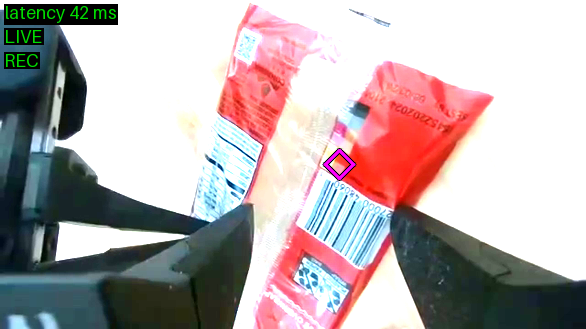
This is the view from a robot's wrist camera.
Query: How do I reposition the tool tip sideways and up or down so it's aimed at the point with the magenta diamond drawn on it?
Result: Right: 0.7 cm and up: 1.6 cm.
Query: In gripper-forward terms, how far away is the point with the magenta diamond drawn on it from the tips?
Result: 1.0 cm.
